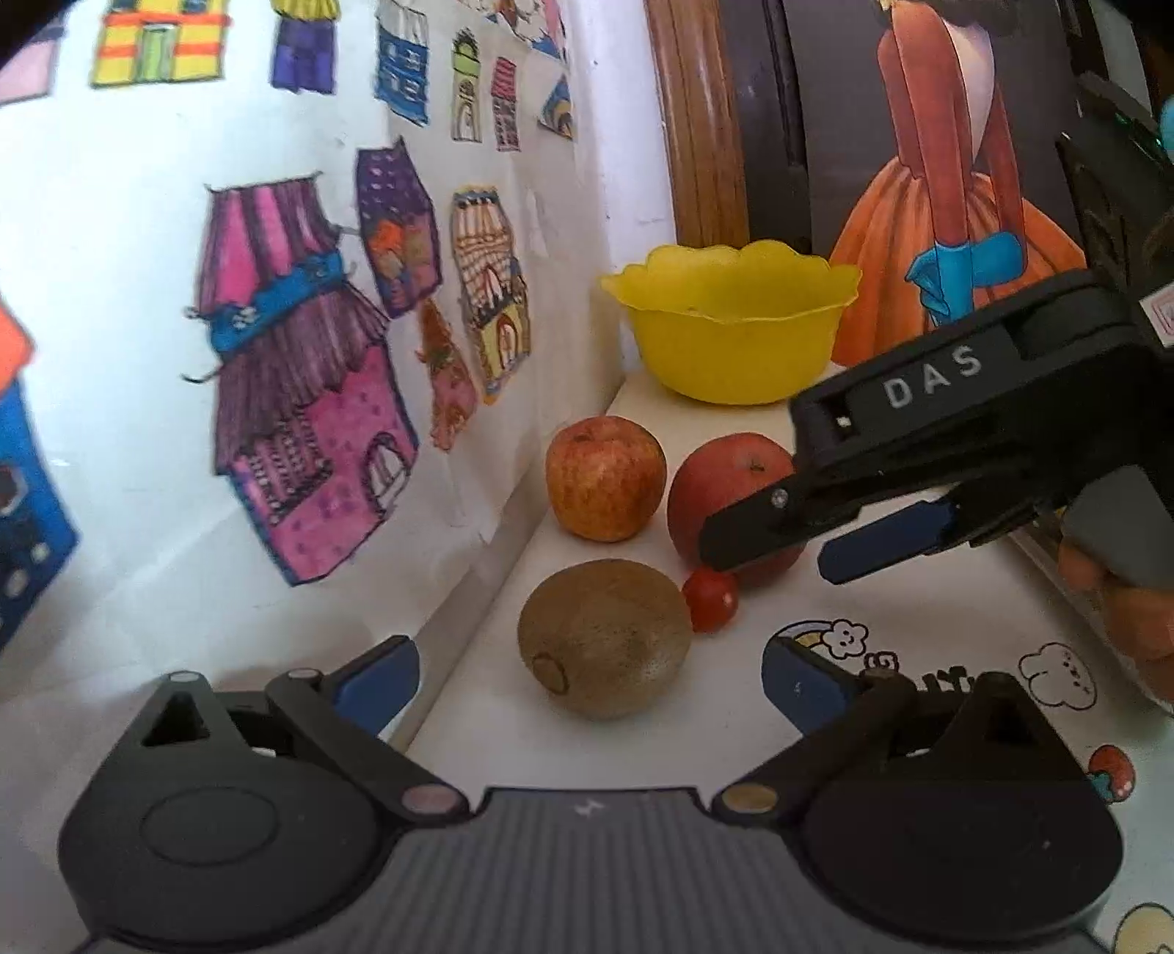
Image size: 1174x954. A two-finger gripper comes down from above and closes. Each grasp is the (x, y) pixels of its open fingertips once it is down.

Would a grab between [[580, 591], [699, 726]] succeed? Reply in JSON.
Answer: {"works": true}

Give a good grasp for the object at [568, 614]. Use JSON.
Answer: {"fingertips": [[517, 702], [710, 633]]}

